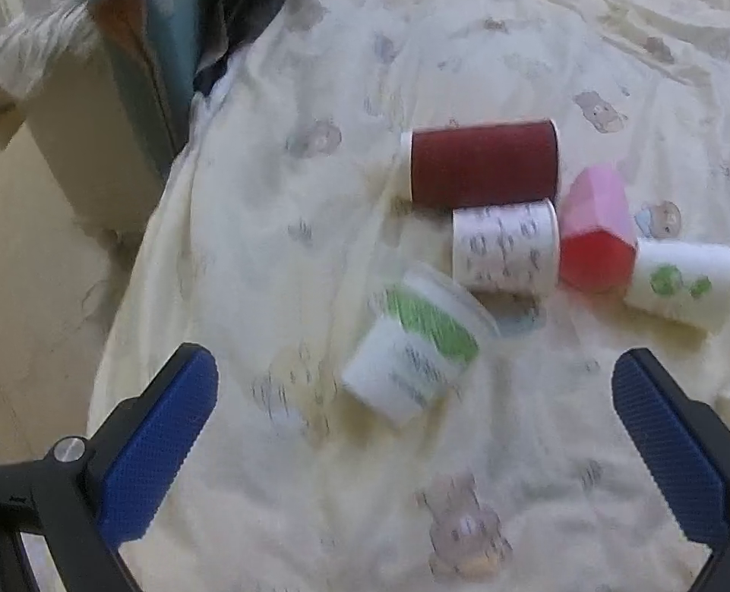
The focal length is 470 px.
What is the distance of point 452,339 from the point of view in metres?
0.263

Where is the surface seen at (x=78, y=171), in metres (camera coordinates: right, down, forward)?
(-0.573, -0.216, 0.777)

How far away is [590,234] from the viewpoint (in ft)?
1.015

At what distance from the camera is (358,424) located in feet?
0.961

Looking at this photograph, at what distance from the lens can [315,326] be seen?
0.321 meters

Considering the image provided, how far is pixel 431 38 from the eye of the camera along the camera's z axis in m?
0.534

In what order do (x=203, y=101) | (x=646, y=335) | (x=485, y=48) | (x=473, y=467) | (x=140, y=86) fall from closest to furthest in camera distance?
(x=473, y=467)
(x=646, y=335)
(x=140, y=86)
(x=203, y=101)
(x=485, y=48)

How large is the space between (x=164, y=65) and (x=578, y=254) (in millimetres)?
432

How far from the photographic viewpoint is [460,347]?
26.6 centimetres

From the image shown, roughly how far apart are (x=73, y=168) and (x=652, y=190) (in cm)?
95.5

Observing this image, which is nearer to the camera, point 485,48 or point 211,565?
point 211,565

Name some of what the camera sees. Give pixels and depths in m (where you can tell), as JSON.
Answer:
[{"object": "dark red cup", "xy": [484, 162], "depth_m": 0.342}, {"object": "pink cup", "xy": [597, 227], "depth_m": 0.306}, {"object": "tiled floor", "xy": [1, 276]}, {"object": "green-banded cup", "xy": [414, 344], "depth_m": 0.261}, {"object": "white patterned cup", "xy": [504, 246], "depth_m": 0.303}, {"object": "cream bedspread", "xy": [486, 525], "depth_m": 0.252}]

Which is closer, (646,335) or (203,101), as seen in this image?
(646,335)

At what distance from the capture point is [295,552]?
245 mm

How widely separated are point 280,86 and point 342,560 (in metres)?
0.425

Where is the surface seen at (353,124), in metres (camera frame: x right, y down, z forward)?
(-0.012, -0.157, 0.411)

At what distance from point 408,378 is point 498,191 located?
0.557 feet

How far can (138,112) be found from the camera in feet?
1.486
